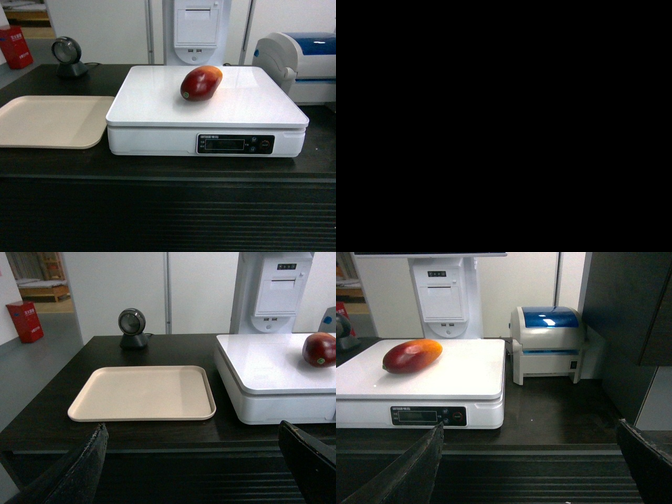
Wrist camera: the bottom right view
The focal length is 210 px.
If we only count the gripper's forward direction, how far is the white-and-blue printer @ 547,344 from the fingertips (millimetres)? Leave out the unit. 394
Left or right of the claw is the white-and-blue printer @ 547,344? right
